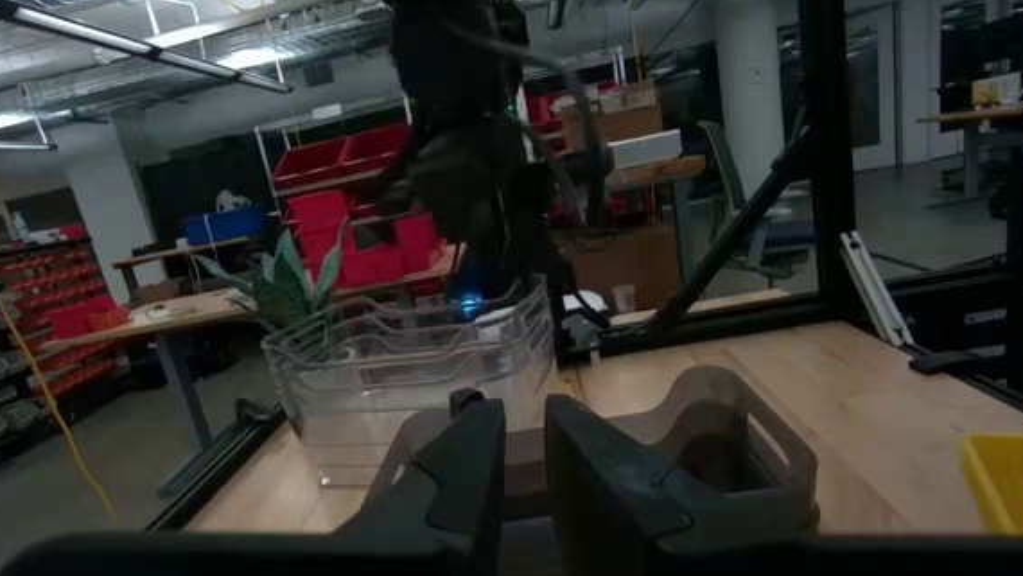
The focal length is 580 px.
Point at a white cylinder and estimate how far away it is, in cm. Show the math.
Pixel: (740, 56)
Edge pixels: (721, 97), (778, 93)
Size in the image = sqrt((778 - 721)**2 + (97 - 93)**2) = 57 px
Physical size ~ 40.3 cm
Depth = focal length * physical size / size in the image = 580 * 40.3 / 57 = 410.1 cm
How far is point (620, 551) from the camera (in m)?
0.069
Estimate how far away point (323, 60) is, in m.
4.691
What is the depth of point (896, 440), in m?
0.453
